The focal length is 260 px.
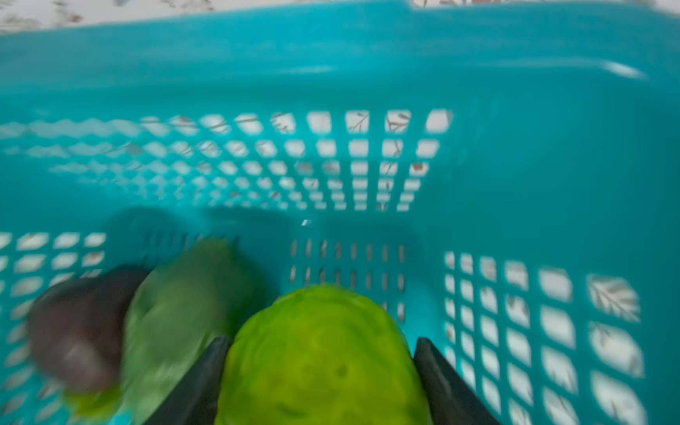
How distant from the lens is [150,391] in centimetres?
9.1

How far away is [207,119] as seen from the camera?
0.074 metres

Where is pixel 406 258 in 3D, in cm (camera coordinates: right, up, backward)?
(3.6, -2.3, -15.1)

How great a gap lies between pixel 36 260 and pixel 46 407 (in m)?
0.075

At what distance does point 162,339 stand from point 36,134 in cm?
8.0

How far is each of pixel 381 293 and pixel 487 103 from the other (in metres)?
0.110

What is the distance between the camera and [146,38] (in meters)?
0.060

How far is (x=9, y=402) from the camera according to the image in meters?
0.121

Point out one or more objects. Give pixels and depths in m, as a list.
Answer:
- darker green fruit (181, 308): 0.097 m
- bright green fruit (320, 366): 0.069 m

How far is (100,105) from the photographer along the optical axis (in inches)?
2.70

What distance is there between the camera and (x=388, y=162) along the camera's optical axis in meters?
0.095

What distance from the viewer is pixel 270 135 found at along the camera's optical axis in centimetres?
8.1

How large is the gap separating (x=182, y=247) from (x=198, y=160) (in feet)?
0.294

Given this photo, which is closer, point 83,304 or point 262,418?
point 262,418

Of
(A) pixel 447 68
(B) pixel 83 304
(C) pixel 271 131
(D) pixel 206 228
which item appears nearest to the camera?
(A) pixel 447 68

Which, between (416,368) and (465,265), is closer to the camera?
(416,368)

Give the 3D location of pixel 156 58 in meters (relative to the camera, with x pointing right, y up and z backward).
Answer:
(-0.045, 0.035, -0.060)

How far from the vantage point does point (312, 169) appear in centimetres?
10.2
